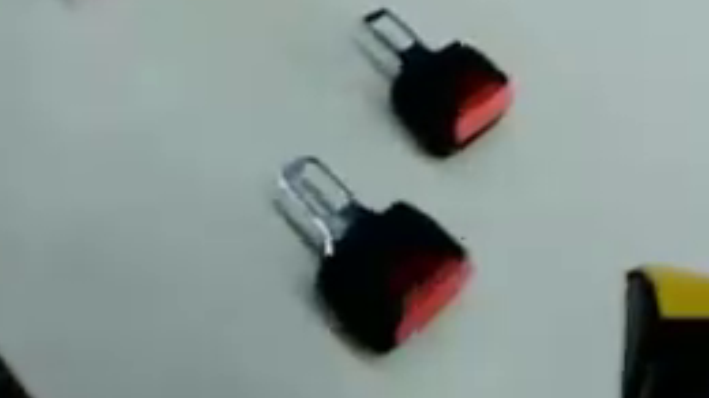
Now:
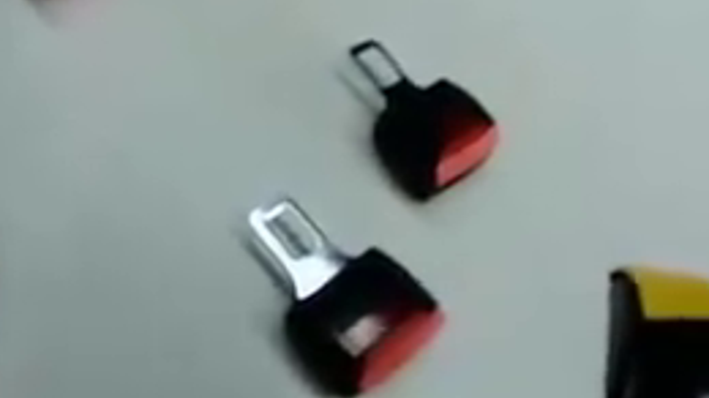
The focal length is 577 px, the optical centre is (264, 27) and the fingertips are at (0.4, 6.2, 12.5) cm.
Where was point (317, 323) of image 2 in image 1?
[348, 277]
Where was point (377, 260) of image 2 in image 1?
[404, 212]
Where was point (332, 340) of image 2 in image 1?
[363, 293]
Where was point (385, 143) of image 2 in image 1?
[403, 103]
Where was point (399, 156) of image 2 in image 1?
[417, 116]
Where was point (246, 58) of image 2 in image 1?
[264, 31]
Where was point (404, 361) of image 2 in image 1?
[436, 311]
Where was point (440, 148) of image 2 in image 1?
[457, 107]
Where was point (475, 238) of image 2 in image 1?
[496, 191]
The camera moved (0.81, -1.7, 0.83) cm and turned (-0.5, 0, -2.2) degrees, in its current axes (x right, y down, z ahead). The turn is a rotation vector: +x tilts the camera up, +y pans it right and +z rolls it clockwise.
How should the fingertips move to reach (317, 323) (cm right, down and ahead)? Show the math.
Match in image 1: (348, 277)
Lens distortion: too large to triangulate
Depth: about 19.2 cm
Right of the camera: about 2.0 cm
Down from the camera: about 10.9 cm
From the fingertips = (right, down, depth) - fingertips = (2.0, 10.9, 19.2) - (0.4, 6.2, 12.5) = (1.6, 4.7, 6.7) cm
Between the fingers? no
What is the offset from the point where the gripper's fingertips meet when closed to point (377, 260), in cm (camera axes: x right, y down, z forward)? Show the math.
Match in image 1: (404, 212)
Lens distortion: too large to triangulate
Depth: about 20.9 cm
Right of the camera: about 4.4 cm
Down from the camera: about 9.1 cm
From the fingertips = (right, down, depth) - fingertips = (4.4, 9.1, 20.9) - (0.4, 6.2, 12.5) = (4.0, 2.9, 8.4) cm
Between the fingers? no
